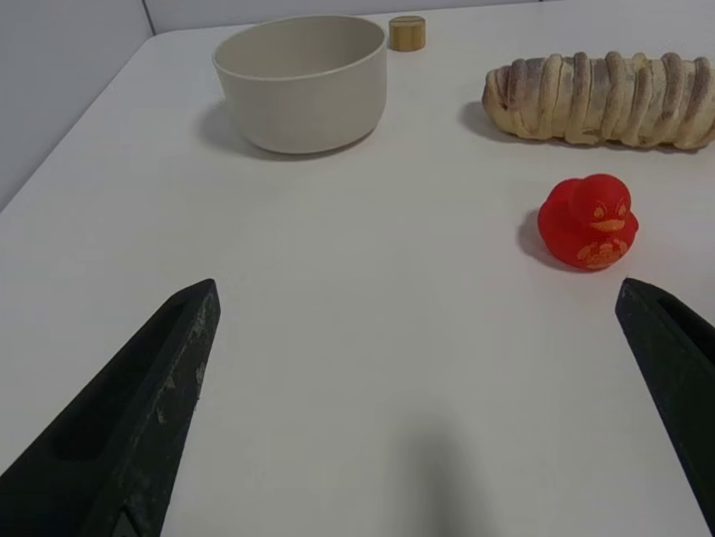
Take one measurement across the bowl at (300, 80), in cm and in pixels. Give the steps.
Physical span: about 10.1 cm
Opposite edges: (221, 89), (385, 81)
Span in pixels = sqrt((385 - 221)^2 + (89 - 81)^2) = 164 px
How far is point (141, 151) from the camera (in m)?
0.386
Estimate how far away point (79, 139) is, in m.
0.408
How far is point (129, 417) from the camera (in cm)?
8.0
